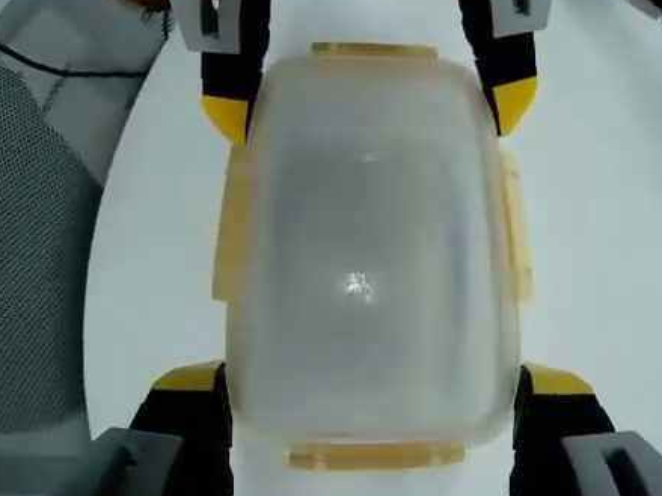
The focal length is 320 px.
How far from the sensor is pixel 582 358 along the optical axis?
0.157 m

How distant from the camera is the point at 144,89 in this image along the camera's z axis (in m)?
0.231

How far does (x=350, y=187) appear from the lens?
0.128 meters

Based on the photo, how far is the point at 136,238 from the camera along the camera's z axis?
197 mm

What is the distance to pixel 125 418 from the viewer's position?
0.169 metres

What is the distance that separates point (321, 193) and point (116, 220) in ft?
0.575

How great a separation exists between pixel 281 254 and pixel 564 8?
451 millimetres

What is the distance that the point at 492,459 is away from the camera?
0.488 ft

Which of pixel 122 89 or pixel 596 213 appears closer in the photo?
pixel 596 213

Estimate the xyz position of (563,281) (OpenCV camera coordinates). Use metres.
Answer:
(0.151, 0.025, 0.170)

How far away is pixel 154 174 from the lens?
20.7 centimetres

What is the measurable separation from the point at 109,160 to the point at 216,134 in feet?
0.390

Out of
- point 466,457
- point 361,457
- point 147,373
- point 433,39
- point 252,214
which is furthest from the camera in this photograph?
point 433,39

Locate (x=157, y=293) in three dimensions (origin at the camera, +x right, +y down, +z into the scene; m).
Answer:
(-0.114, 0.031, 0.187)

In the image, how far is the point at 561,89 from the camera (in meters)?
0.204

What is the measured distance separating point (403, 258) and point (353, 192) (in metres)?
0.033

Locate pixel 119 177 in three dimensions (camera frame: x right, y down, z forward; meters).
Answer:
(-0.170, -0.052, 0.210)

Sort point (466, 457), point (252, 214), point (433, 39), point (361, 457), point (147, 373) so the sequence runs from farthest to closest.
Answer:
point (433, 39), point (147, 373), point (466, 457), point (252, 214), point (361, 457)

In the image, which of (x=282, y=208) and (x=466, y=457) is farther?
(x=466, y=457)

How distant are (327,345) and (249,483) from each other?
5.13 inches

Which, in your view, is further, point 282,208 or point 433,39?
point 433,39

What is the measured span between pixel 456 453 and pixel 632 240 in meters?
0.223

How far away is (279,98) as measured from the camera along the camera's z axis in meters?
0.136
